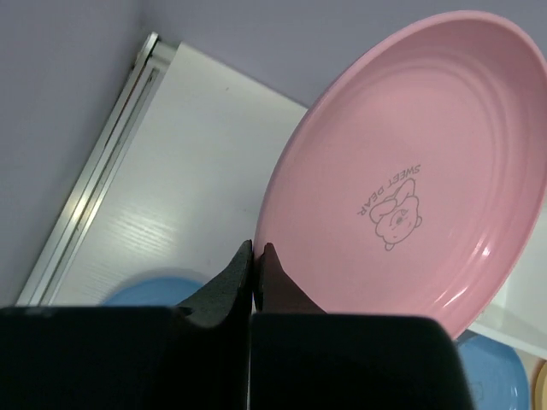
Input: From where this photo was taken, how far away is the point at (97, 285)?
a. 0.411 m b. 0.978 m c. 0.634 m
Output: a
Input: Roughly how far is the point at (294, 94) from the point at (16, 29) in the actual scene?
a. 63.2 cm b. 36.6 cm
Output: b
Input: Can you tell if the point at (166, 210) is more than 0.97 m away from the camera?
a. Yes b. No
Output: b
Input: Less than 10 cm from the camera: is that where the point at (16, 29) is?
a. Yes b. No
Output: b
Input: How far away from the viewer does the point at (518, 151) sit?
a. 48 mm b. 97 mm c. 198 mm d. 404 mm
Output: c
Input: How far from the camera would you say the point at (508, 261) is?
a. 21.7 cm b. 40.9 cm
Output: a
